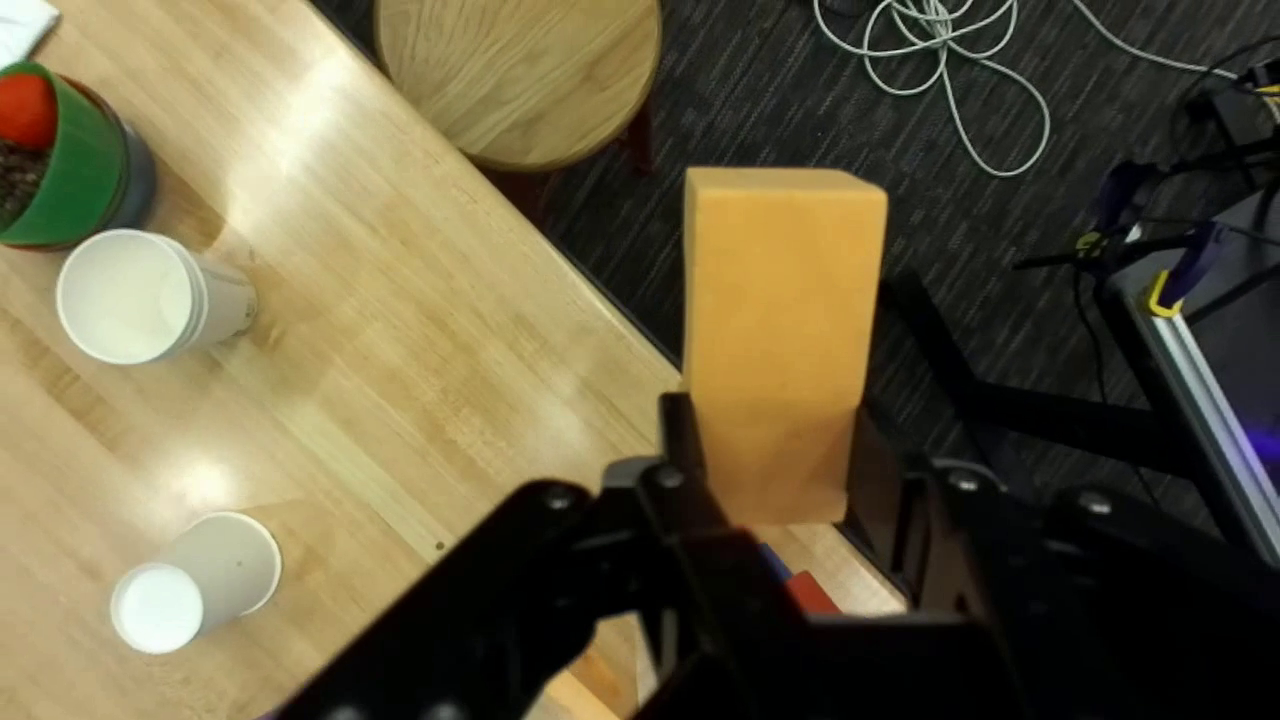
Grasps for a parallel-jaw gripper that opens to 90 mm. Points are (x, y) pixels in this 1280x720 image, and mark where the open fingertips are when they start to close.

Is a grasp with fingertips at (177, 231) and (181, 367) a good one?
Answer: Yes

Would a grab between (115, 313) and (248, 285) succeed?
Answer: No

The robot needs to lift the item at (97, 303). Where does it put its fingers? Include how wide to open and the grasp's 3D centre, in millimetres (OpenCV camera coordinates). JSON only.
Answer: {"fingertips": [[155, 368], [163, 232]], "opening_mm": 90, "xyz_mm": [-319, -39, 486]}

